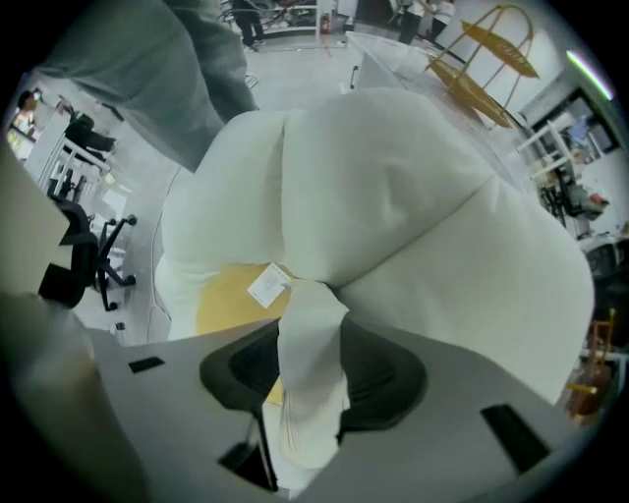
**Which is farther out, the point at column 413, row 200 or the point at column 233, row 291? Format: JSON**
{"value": "point at column 233, row 291"}

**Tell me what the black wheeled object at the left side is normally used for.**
It is an office chair, normally used for sitting on at a desk.

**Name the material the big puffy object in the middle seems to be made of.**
Soft padded fabric

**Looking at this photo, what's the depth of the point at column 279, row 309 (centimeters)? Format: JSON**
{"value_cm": 32}

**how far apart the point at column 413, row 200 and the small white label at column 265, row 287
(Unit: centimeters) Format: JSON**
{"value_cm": 33}

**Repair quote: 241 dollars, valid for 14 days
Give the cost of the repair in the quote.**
The repair is quoted at 241 dollars.

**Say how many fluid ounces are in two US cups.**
Two US cups hold 16 US fluid ounces.

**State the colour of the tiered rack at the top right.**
The tiered rack is golden yellow.

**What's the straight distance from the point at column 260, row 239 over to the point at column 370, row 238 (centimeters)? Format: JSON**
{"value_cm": 20}

